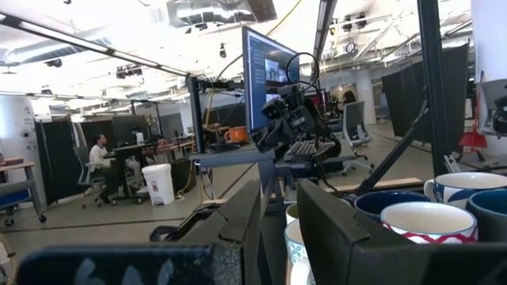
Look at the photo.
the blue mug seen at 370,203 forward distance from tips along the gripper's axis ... 0.259 metres.
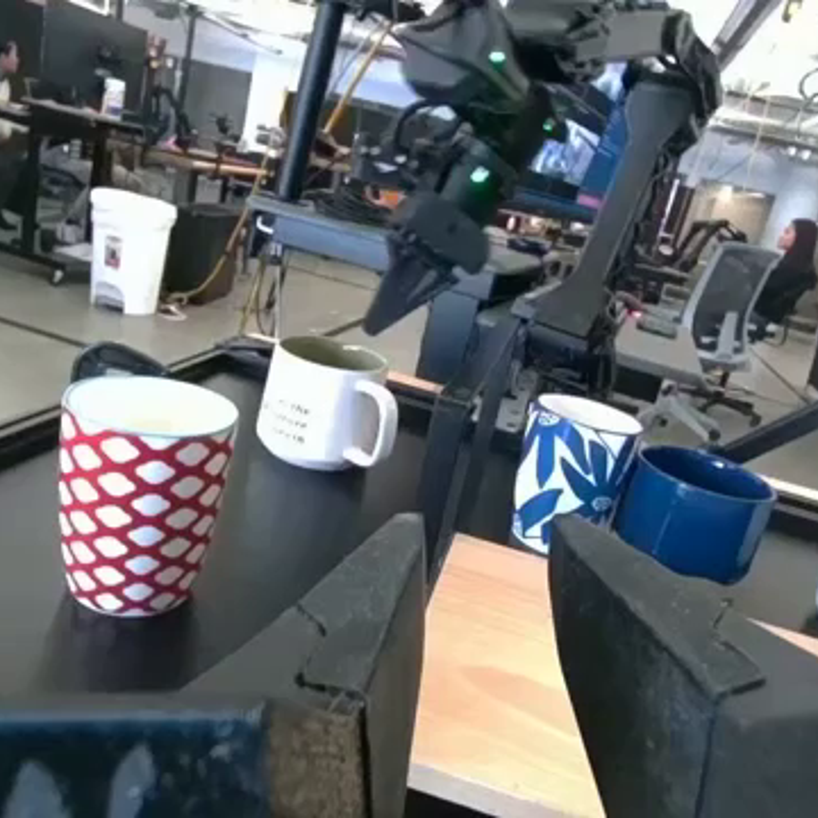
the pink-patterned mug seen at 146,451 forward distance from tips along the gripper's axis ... 0.219 metres.
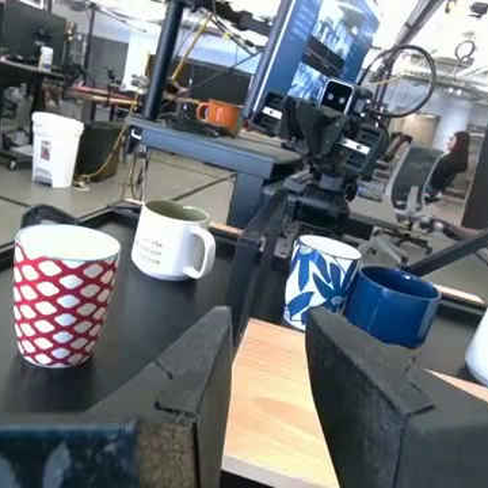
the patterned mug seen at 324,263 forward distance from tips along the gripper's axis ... 0.393 metres.
